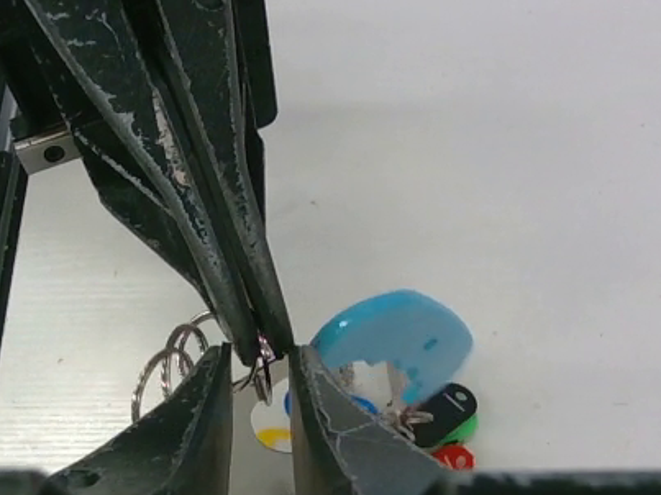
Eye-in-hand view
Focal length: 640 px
Looking at this photo, what's the depth of the spot at pixel (x=504, y=440), in centimetres? Answer in JSON.
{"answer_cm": 32.3}

Can you tell if the spot at pixel (x=606, y=9) is closer to the camera than the spot at pixel (x=606, y=346)? Answer in JSON.
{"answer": false}

Quick one: depth of the spot at pixel (x=524, y=118), in centimetres? Answer in JSON.
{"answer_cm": 43.3}

If you stretched a string from the spot at pixel (x=606, y=9) straight to the spot at pixel (x=46, y=200), how long would it be, in centimetres? Answer in JSON.
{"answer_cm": 41.5}

Say the depth of the spot at pixel (x=177, y=195). I need it in centimetres. Answer in JSON.
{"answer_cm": 13.4}

How far does the spot at pixel (x=261, y=9) lie from the point of view of this shot, in centimetres? Answer in JSON.
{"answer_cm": 17.4}

Need depth of the spot at pixel (x=46, y=200) from the camera. I need it in centimetres. Answer in JSON.
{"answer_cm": 37.3}

